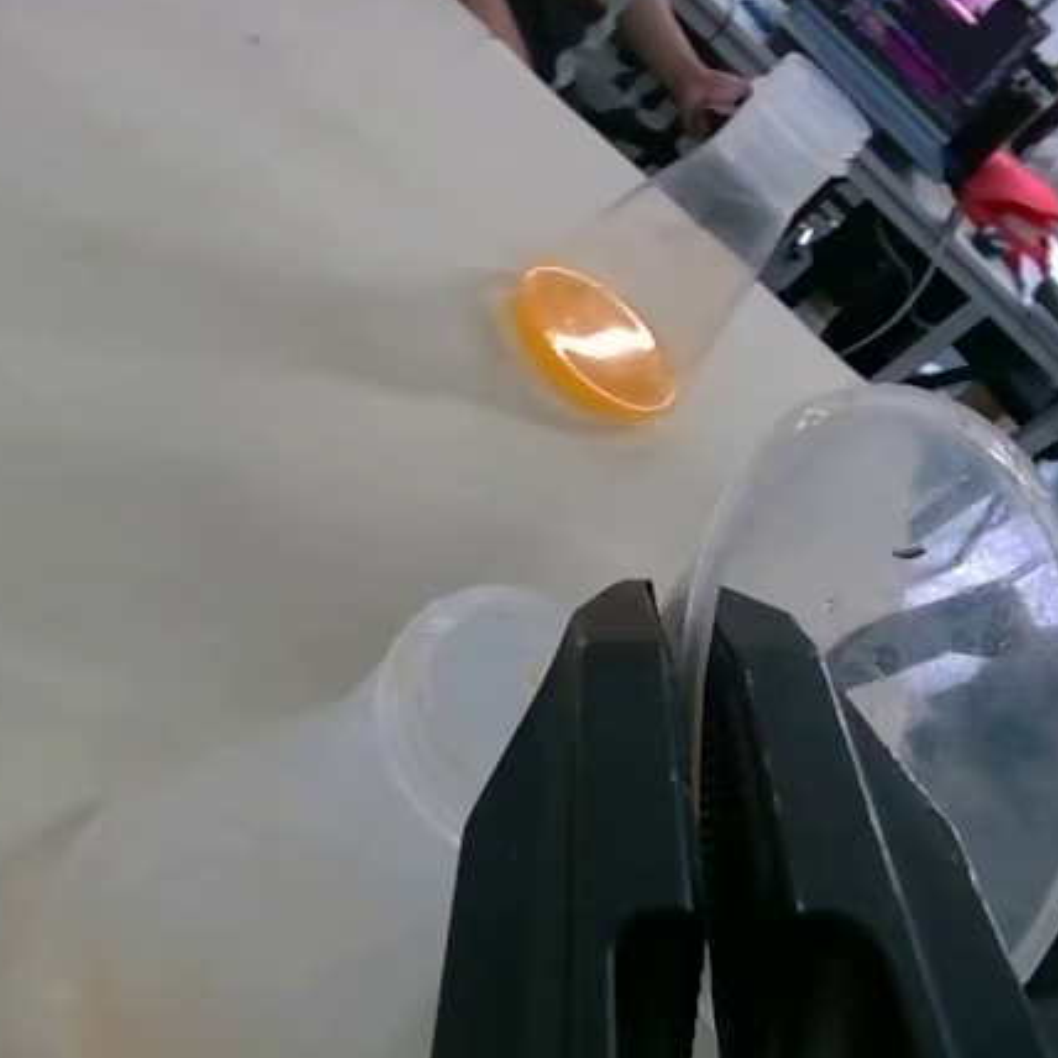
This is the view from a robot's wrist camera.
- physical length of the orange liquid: 9 cm.
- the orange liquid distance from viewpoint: 46 cm.
